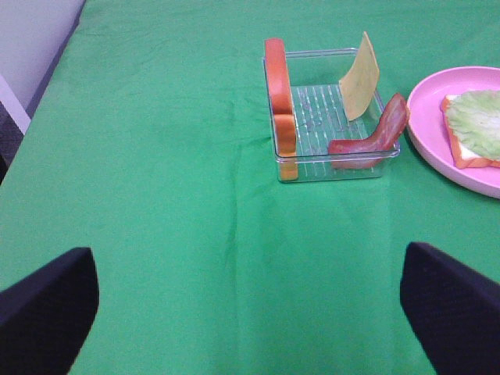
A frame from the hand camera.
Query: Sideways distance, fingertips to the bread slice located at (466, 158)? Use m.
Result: 0.246 to the right
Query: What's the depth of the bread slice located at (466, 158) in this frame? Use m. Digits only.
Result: 0.432
